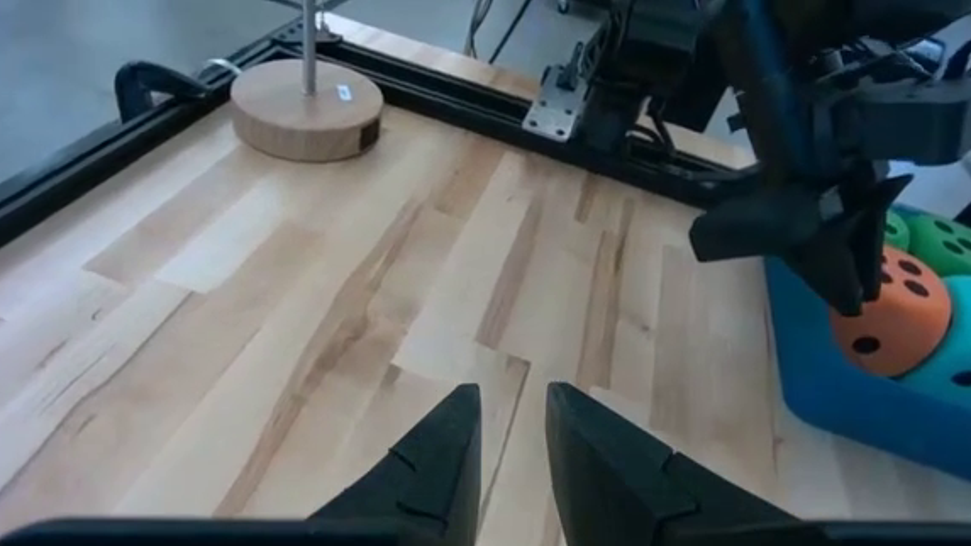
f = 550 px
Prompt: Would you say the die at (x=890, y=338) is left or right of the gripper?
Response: right

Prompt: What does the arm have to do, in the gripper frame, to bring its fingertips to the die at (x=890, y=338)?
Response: 294mm right, 99mm down, 265mm forward

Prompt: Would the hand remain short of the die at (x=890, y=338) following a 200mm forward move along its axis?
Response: yes

